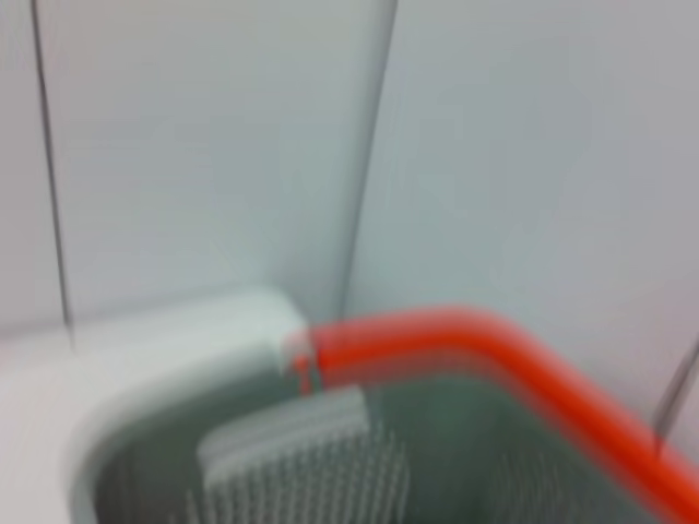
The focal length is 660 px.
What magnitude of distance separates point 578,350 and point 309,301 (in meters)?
0.397

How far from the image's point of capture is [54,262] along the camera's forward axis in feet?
2.023

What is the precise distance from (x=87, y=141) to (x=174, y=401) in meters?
0.338

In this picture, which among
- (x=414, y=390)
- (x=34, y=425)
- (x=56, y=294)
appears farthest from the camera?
(x=56, y=294)

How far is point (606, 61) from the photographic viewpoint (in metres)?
0.395

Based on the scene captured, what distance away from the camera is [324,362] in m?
0.359

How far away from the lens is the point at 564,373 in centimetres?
36.3

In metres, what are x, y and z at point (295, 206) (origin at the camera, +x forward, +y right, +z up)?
(0.704, -0.064, 0.061)

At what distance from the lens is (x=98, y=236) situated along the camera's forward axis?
2.038 feet

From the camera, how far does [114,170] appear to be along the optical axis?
23.25 inches

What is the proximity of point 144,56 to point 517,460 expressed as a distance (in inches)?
16.49

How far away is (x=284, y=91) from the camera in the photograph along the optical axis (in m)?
0.615

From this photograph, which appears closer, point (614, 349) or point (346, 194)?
point (614, 349)

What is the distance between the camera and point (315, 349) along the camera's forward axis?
0.354 m

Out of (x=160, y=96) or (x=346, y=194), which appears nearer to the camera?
(x=160, y=96)

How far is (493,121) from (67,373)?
0.406 metres

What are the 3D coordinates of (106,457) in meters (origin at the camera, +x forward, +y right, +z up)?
(0.290, -0.108, -0.084)

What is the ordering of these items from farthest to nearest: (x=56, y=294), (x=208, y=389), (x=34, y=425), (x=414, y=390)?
(x=56, y=294) > (x=34, y=425) > (x=414, y=390) > (x=208, y=389)

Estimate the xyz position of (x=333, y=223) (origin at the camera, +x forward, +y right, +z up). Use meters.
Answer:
(0.737, -0.025, 0.046)

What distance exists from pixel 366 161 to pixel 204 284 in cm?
21.4

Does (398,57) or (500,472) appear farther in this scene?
(398,57)

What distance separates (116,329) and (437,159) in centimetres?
33.2

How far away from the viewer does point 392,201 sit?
2.114ft
